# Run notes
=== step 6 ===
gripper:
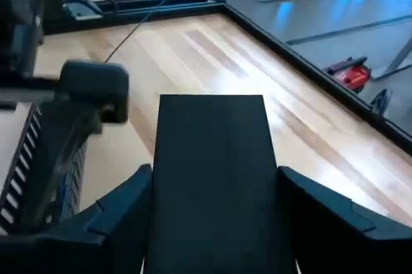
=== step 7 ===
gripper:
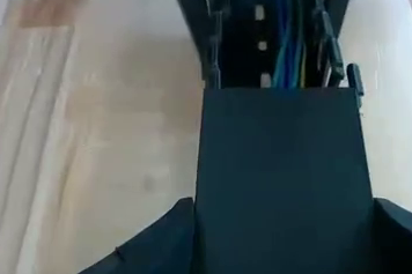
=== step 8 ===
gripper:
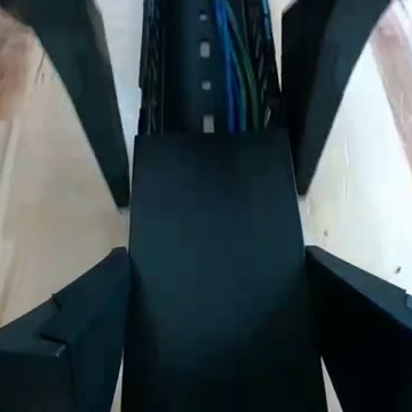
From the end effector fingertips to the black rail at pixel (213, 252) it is 17 millimeters.
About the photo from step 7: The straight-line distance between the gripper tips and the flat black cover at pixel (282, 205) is 16 millimeters.
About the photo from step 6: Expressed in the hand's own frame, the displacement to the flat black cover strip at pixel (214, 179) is 5 millimeters left, 8 millimeters up and 11 millimeters back.
